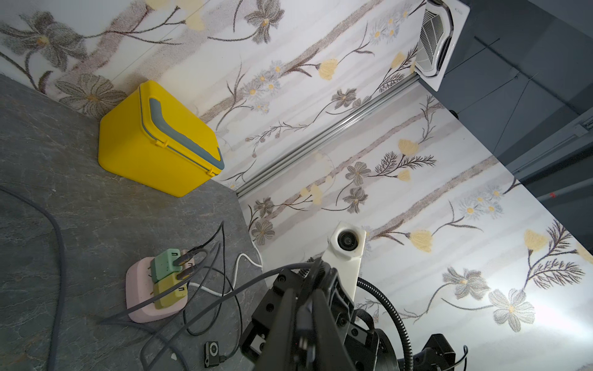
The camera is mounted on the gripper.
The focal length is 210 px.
Prompt: In a sideways sweep starting at the far right edge of the camera view, does the gripper line up with the plug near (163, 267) after or before its current spot?
Response: after

Prompt: If I draw an arrow from the pink power strip to the gripper, does it point left or right?
Response: right

Prompt: After a vertical cut through the gripper's center, which piece, right or left, should I keep to get rid of the pink power strip?
Response: right

